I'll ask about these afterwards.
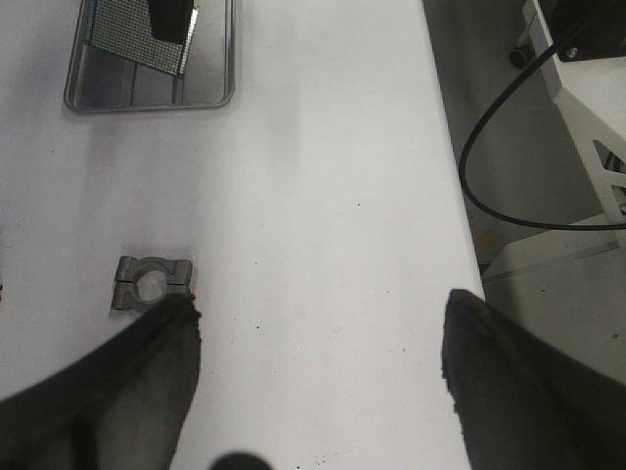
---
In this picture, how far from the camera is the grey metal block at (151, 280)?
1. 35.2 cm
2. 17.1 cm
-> 1
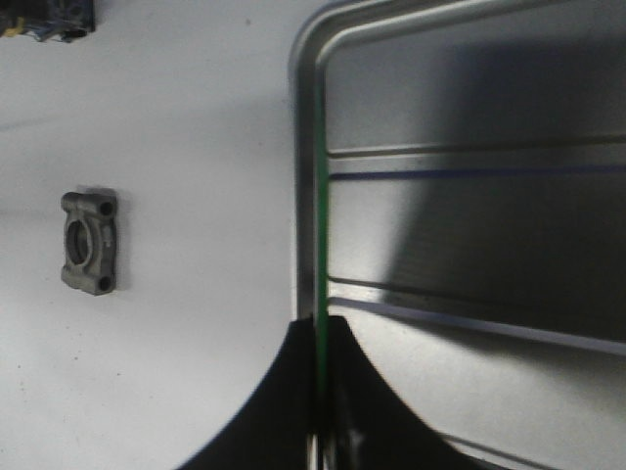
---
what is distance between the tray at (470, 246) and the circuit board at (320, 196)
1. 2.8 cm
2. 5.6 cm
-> 2
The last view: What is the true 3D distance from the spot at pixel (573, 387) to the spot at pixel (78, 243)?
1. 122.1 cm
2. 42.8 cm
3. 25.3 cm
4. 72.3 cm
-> 3
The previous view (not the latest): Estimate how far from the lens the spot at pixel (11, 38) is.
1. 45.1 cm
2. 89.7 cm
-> 1
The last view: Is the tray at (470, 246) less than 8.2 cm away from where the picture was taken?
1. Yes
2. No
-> 2
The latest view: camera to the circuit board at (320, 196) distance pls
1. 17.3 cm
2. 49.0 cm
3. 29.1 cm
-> 1
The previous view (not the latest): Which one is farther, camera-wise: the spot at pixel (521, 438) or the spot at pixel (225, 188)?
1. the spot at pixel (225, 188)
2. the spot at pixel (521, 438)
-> 1
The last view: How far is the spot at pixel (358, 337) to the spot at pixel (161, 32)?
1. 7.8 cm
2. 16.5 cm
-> 2
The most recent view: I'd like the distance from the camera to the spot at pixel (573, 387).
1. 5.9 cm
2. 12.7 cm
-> 2
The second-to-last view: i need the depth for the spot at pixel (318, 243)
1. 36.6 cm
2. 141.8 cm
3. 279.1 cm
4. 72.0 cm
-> 1
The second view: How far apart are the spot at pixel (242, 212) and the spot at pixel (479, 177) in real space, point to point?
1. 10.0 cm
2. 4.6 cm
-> 1
